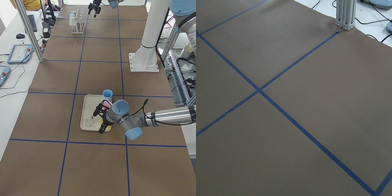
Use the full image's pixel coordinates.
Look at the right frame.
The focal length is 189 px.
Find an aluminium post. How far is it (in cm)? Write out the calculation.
Position in the image: (345, 14)
Opposite edges: (335, 15), (355, 15)
Apparent size = 355 - 335 = 20 px
Actual size: about 6.9 cm
Depth = focal length * actual size / apparent size = 189 * 6.9 / 20 = 65.2 cm
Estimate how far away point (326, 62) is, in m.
0.590
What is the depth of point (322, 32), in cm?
68.3
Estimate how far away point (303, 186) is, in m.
0.386
